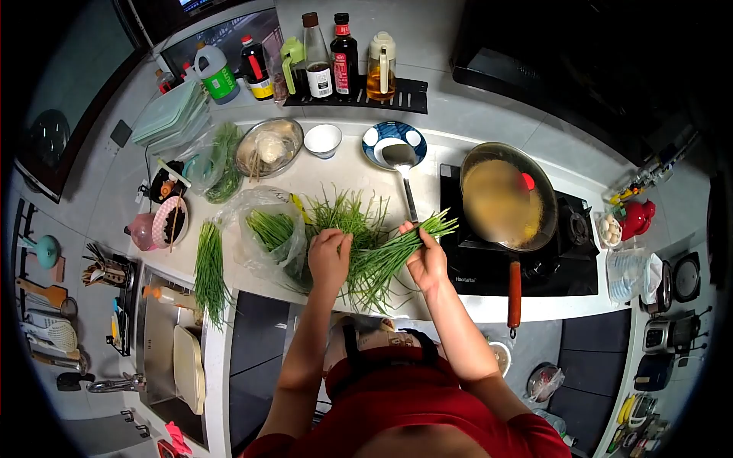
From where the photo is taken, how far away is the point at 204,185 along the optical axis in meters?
0.560

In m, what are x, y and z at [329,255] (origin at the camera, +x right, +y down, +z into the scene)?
(-0.066, 0.043, 0.409)

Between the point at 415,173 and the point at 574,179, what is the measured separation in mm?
901

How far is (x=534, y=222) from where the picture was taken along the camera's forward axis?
512 millimetres

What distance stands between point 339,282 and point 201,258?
0.542 metres

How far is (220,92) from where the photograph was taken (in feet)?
2.135

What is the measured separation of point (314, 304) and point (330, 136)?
54.5cm

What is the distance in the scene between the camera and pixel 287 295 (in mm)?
655

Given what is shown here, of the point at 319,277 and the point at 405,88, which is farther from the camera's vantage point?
the point at 405,88

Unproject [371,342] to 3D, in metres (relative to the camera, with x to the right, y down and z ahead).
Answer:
(0.011, 0.248, 0.479)

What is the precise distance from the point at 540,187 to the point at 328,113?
28.93 inches

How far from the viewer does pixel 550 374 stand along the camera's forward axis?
102.4cm

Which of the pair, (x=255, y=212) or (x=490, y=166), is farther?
(x=255, y=212)

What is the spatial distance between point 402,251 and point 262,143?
0.623m

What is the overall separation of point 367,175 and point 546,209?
1.881ft

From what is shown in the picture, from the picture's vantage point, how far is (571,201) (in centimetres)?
70.6

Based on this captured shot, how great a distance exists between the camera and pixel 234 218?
0.683 m

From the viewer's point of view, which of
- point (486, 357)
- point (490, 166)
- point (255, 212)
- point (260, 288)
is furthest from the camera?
point (255, 212)

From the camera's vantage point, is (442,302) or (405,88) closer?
(442,302)

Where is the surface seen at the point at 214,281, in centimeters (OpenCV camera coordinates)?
(-48.2, 16.2, 61.9)

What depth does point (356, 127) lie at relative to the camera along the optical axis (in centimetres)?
78.5

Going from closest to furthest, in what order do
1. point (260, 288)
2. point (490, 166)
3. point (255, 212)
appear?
point (490, 166) → point (260, 288) → point (255, 212)

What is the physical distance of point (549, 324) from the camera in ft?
4.236
